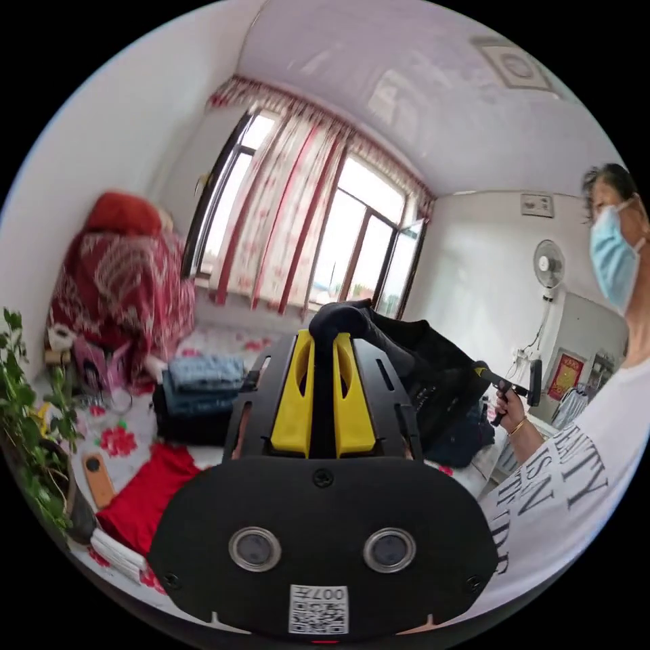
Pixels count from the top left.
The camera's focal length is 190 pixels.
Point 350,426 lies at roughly 3 in from the camera.
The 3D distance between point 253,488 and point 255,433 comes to 1 in.
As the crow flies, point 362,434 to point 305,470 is 1 in.
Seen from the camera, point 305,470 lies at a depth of 2 in.
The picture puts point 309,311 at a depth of 85 in.
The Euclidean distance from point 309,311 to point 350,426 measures 83 in.
